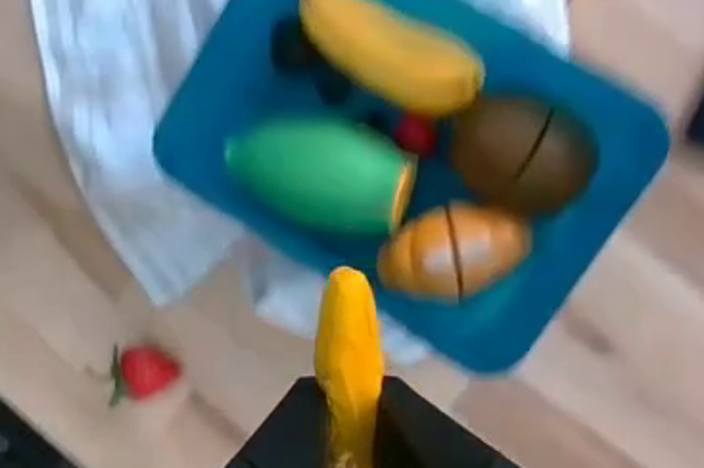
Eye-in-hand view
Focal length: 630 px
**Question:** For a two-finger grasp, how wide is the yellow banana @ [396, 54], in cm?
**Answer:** Edge to edge, the yellow banana @ [396, 54] spans 3.4 centimeters.

